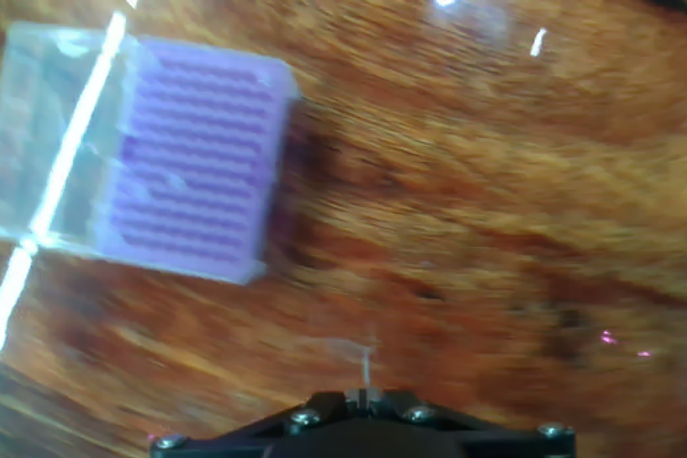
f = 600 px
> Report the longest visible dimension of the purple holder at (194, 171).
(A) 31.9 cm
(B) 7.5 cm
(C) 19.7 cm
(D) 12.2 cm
D
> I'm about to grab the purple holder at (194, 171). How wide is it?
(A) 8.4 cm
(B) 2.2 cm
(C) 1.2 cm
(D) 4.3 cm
A
